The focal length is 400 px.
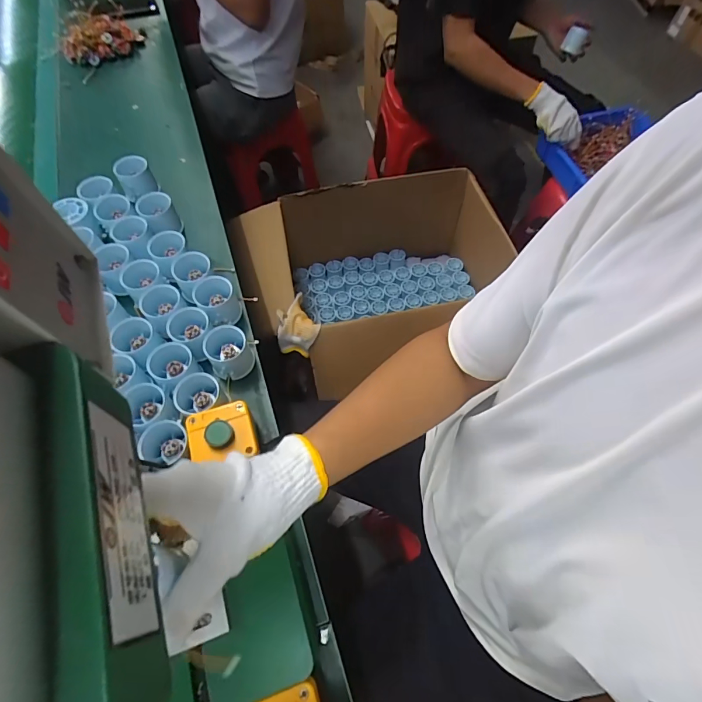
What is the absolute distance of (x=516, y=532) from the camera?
350 millimetres

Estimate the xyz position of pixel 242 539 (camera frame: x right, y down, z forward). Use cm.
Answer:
(-7.4, 12.8, 27.4)

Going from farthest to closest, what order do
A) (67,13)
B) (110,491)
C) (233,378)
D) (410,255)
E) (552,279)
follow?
(410,255)
(67,13)
(233,378)
(552,279)
(110,491)

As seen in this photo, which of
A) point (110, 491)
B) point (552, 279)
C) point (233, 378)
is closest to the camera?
point (110, 491)

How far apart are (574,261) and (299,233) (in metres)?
1.105

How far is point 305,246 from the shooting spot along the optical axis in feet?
4.357

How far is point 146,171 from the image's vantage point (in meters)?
0.661

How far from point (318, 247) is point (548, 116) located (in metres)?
0.739

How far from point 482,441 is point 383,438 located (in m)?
0.097

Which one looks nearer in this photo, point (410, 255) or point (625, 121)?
point (625, 121)

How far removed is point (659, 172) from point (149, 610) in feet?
1.013

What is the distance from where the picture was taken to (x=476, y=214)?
135.2 cm

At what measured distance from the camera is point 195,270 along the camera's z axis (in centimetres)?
57.2

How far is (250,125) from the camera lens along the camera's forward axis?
1.264m

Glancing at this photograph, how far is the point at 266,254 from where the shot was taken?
1.173 meters

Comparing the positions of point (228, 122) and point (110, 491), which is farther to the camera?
point (228, 122)

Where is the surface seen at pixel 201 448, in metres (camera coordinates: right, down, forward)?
(-0.158, 0.103, 0.426)

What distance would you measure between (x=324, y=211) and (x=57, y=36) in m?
0.731

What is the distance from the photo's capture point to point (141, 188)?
66.5 cm

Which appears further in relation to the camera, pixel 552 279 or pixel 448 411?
pixel 448 411

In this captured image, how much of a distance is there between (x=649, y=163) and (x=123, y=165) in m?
0.714

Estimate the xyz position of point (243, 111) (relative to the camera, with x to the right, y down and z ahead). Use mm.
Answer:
(-322, -716, 1205)

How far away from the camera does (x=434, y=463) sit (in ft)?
1.821
